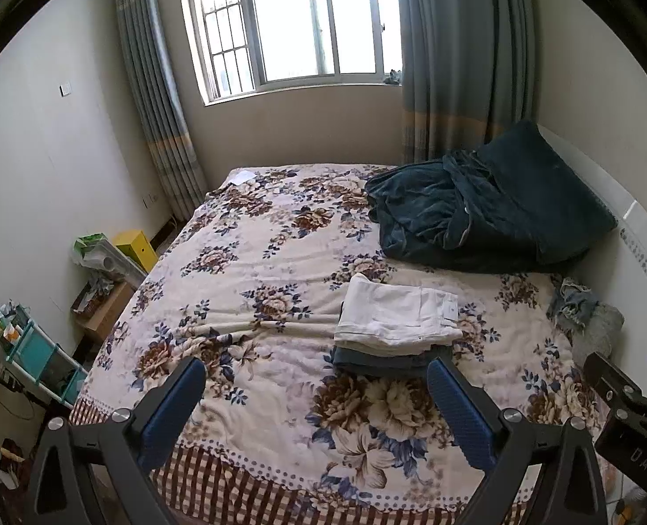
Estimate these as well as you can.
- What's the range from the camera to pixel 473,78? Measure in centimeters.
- 115.5 centimeters or so.
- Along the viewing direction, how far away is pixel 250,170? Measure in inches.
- It's 65.3 inches away.
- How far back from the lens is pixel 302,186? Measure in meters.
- About 1.402 meters.
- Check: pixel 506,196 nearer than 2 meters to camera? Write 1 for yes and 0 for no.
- 1
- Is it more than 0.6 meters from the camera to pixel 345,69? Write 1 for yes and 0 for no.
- 1
